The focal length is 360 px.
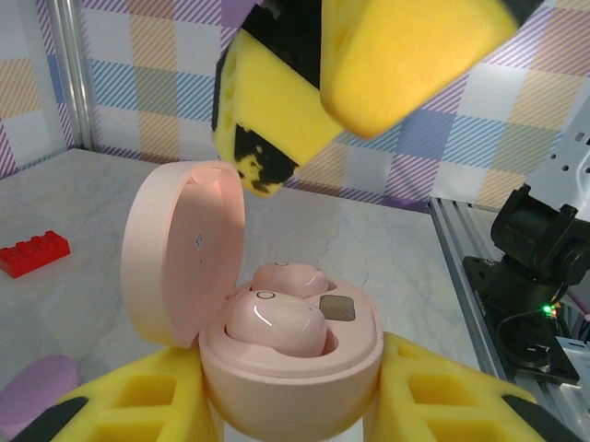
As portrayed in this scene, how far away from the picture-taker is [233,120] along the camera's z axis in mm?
123

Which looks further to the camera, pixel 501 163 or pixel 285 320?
pixel 501 163

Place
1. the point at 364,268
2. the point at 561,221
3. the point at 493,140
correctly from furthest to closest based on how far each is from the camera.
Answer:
1. the point at 493,140
2. the point at 364,268
3. the point at 561,221

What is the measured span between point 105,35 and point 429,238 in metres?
0.70

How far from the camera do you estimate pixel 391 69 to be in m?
0.07

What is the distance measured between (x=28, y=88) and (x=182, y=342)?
763 mm

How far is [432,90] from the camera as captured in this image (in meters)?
0.07

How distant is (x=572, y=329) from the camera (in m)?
0.43

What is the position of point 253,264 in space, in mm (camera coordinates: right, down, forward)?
(-46, 54, 464)

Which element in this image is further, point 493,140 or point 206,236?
point 493,140

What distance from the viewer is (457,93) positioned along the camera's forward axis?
62.5 cm

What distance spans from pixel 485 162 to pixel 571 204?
1.206 ft

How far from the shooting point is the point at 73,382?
278 mm

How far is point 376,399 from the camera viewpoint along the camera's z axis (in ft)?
0.23

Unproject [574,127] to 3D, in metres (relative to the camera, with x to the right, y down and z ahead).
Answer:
(0.269, -0.089, 0.338)

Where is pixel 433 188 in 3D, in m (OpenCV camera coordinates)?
(0.283, -0.067, 0.710)

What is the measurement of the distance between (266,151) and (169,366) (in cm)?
7.6

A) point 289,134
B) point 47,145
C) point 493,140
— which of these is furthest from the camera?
point 47,145

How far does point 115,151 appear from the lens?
798 mm

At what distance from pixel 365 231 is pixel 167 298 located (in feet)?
1.72

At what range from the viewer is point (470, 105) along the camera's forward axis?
0.63 metres

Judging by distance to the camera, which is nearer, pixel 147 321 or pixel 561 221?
pixel 147 321

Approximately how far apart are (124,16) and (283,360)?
78.3cm
